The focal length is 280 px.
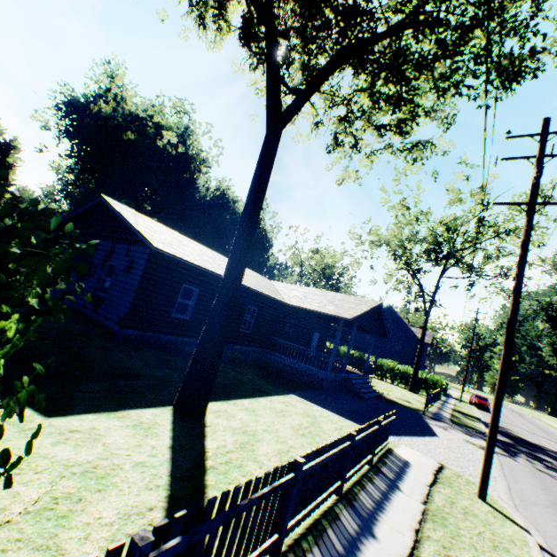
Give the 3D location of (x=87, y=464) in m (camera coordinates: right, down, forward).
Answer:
(-3.13, 3.05, 4.62)

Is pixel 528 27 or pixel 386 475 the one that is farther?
pixel 528 27

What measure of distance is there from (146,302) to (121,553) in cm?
1107

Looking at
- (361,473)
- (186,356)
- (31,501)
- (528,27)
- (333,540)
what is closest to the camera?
(31,501)

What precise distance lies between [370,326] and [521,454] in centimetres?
1067

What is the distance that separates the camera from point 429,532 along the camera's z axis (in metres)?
5.38

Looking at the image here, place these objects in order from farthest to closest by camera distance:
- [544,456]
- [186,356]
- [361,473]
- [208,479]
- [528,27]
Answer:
[544,456] → [186,356] → [528,27] → [361,473] → [208,479]

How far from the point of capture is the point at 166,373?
10592 mm

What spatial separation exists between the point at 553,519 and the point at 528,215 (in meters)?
8.85

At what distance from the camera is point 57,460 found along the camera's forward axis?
14.8 feet

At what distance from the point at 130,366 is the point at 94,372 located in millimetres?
1376

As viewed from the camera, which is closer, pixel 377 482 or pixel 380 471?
pixel 377 482

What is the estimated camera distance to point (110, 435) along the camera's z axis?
18.6 ft

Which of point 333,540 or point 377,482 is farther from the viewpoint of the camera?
point 377,482

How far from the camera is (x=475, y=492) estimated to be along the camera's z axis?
799 centimetres

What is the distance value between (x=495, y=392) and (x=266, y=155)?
9874mm

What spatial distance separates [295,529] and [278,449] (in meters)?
2.75

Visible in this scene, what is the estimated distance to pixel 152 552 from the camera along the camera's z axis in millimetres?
2203

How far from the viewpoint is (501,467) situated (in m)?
11.6

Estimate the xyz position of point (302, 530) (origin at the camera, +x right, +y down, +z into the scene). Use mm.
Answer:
(388, 4053, 4518)

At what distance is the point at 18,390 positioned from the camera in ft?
5.18

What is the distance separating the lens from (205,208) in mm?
48813

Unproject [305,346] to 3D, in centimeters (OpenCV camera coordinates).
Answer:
(232, 589, 2443)
